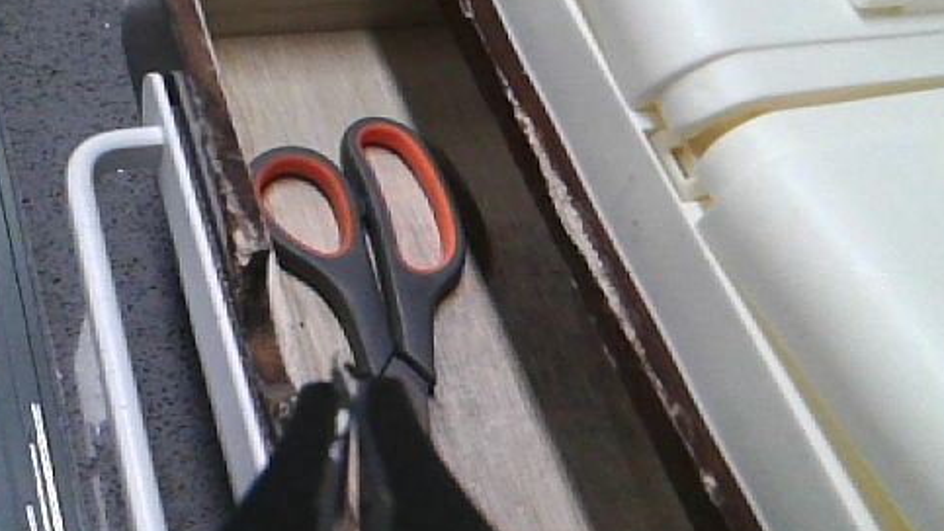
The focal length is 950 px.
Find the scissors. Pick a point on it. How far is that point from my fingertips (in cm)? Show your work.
Where the fingertips would meet: at (362, 450), depth ≈ 11.7 cm
Scissors: at (382, 293), depth ≈ 30.6 cm
Ahead = object depth - fingertip depth = 30.6 - 11.7 = 18.9 cm
Right of the fingertips ≈ 0.7 cm
Down from the fingertips ≈ 0.1 cm
Distance = √(ahead² + right² + down²) = √(18.9² + 0.7² + 0.1²) = 18.9 cm
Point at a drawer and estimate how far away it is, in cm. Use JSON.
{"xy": [292, 30], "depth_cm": 36.5}
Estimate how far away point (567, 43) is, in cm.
25.7
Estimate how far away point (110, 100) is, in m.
0.488
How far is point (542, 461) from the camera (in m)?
0.287
